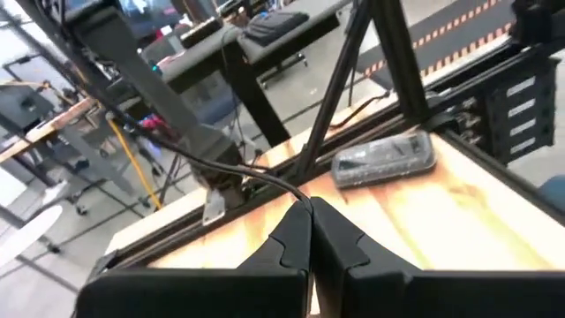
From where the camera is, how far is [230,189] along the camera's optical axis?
533 mm

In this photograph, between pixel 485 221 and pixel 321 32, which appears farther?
pixel 321 32

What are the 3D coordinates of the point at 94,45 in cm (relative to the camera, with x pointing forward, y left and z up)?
(40.0, 27.0, 16.4)

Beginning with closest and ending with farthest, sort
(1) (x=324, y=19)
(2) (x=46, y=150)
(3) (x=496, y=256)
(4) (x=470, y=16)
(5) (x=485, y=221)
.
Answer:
(3) (x=496, y=256)
(5) (x=485, y=221)
(1) (x=324, y=19)
(4) (x=470, y=16)
(2) (x=46, y=150)

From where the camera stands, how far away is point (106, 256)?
2.099ft

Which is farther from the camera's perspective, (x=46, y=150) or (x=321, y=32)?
(x=46, y=150)

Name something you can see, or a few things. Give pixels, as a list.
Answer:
- cord (298, 196)

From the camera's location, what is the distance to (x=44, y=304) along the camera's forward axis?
2116 millimetres

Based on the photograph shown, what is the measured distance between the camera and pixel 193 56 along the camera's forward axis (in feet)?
2.782

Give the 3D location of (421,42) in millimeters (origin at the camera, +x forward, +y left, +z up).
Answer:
(2272, -1096, 951)

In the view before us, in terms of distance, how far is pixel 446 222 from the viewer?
0.346 metres

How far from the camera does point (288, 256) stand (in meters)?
0.062

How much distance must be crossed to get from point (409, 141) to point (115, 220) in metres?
2.904

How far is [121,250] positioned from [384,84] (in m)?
2.025

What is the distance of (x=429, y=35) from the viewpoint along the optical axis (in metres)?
2.298

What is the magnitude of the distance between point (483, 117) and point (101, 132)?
3.179m

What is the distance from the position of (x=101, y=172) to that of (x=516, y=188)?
9.279 ft

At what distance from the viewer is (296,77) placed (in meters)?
3.117
